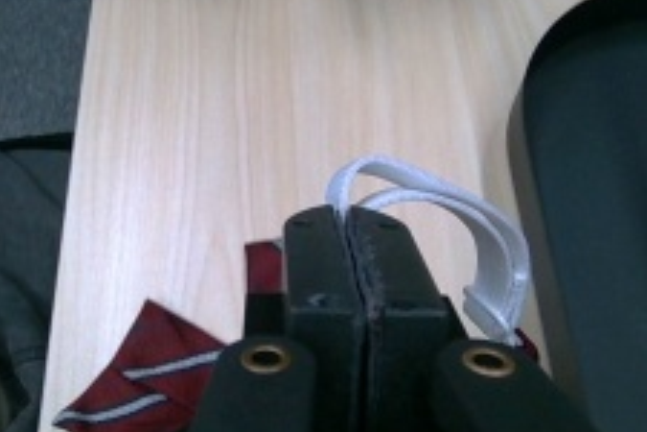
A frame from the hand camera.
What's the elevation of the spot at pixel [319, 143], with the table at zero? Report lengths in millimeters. 0 millimeters
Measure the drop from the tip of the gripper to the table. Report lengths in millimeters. 144 millimeters
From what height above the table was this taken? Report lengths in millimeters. 249 millimeters
